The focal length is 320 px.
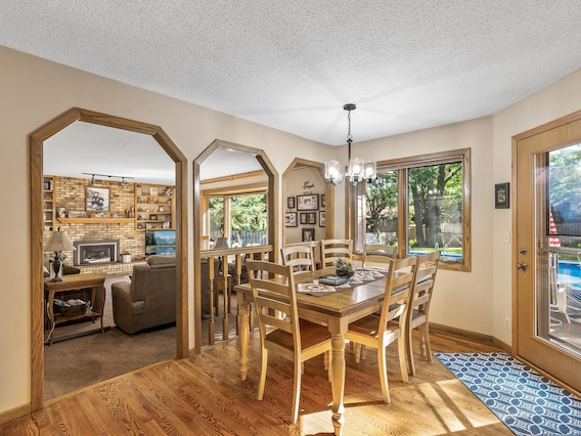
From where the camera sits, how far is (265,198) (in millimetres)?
8061

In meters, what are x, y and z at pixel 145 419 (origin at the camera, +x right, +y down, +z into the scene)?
(-0.97, 1.35, 2.22)

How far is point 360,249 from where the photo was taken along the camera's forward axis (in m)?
4.82

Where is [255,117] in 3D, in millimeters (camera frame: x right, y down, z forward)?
(-389, -1129, 3645)

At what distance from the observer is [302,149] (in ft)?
14.8

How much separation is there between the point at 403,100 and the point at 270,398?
9.31ft

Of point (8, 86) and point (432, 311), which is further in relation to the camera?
point (432, 311)

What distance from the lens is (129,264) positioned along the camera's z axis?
29.7 ft

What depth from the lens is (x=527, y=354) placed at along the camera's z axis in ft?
9.57

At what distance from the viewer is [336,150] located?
5.05 m

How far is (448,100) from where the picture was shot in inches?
121

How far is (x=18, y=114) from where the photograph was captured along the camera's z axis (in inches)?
89.8

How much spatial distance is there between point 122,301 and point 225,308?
1394mm

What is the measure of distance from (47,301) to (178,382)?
257 cm

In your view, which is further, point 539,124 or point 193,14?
point 539,124

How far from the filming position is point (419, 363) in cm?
294

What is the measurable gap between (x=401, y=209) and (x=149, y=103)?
10.5 feet

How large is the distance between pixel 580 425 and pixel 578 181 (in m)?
1.72

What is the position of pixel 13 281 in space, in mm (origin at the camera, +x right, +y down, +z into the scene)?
(-1855, 429, 2253)

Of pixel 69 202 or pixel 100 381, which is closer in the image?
pixel 100 381

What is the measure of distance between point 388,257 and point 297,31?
3.17 metres

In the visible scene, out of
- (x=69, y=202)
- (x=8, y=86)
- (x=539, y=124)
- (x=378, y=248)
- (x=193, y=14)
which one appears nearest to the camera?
(x=193, y=14)

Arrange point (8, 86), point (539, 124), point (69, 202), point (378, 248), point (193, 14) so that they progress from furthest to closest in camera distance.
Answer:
point (69, 202) → point (378, 248) → point (539, 124) → point (8, 86) → point (193, 14)
